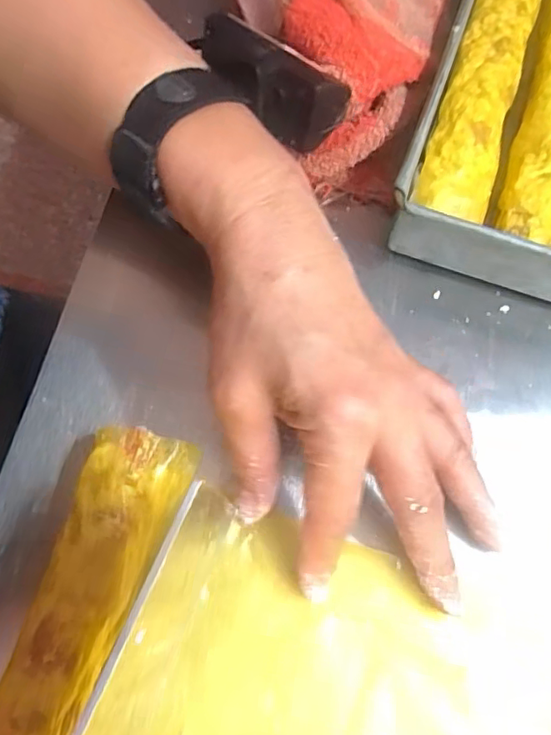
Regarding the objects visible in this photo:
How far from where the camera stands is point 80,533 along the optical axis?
0.221 meters

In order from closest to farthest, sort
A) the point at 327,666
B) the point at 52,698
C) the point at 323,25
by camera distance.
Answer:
the point at 52,698, the point at 327,666, the point at 323,25

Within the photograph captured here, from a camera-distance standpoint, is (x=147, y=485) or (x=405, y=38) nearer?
(x=147, y=485)

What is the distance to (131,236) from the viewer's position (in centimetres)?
35.1

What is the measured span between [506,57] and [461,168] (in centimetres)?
7.8

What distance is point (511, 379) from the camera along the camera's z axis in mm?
266

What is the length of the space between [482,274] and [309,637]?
0.606 feet

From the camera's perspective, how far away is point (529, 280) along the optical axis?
26.4 centimetres

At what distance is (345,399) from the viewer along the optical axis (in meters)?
0.187

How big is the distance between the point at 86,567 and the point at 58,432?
0.237 ft

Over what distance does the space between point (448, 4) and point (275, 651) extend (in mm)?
337

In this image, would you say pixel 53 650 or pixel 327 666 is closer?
pixel 53 650

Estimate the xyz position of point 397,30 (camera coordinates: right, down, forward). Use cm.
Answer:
(6.1, -16.8, 28.0)

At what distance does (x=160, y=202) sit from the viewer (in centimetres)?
22.5

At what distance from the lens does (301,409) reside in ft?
0.628

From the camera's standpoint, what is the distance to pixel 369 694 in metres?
0.223

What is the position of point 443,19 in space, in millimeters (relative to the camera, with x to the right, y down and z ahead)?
(91, -188, 302)

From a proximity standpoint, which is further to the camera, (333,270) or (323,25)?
(323,25)

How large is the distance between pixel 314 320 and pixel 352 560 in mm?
108

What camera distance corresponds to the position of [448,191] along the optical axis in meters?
0.261

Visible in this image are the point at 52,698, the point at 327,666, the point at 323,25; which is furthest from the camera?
the point at 323,25

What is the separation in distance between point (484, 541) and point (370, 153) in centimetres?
19.1

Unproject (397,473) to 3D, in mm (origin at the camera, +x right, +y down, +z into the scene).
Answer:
(45, 39, 207)
